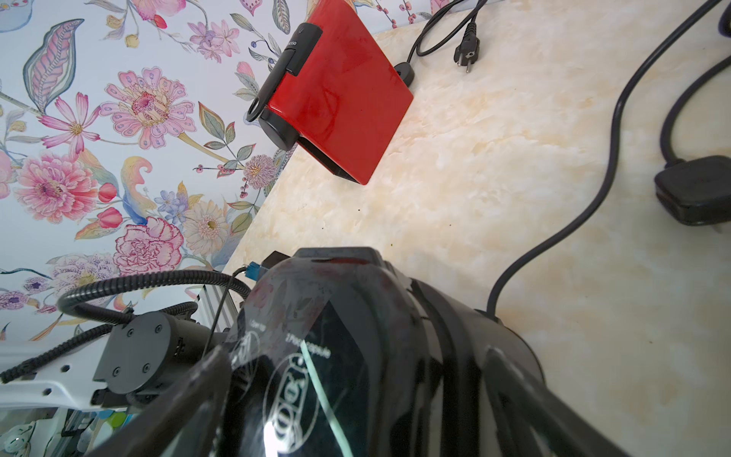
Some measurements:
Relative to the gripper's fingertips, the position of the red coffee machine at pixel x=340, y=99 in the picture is higher.
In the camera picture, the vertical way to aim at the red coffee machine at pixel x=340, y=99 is up.
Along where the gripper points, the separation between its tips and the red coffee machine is 358 mm.
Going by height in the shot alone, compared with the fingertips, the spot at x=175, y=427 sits lower.
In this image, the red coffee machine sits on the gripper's left.
